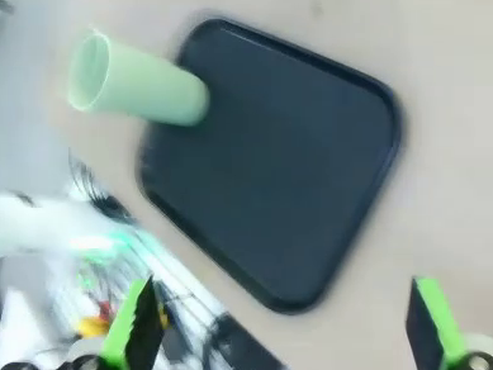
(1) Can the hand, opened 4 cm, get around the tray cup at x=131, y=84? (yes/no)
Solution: No
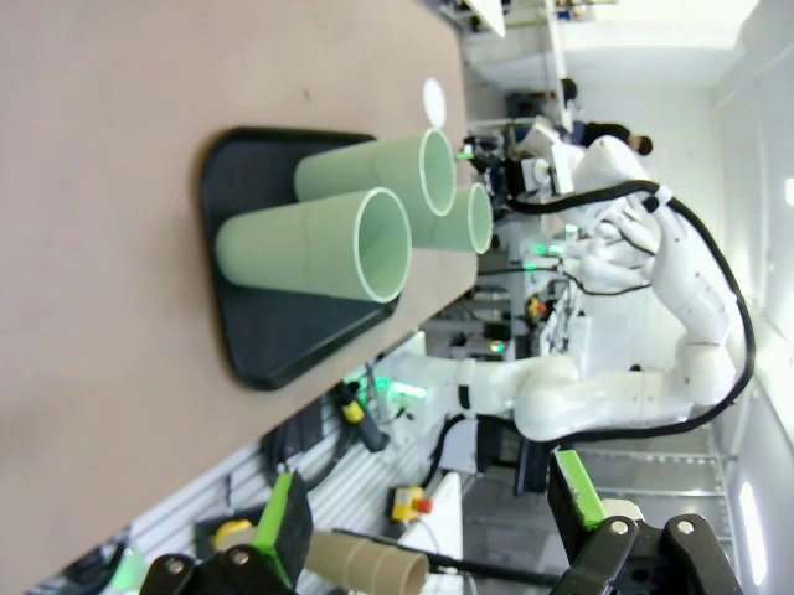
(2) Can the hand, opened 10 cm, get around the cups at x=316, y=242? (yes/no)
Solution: Yes
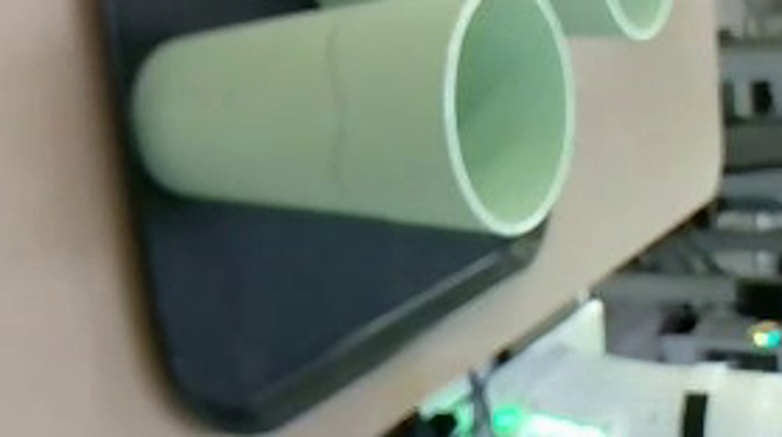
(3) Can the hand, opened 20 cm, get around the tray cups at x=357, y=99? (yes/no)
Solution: Yes
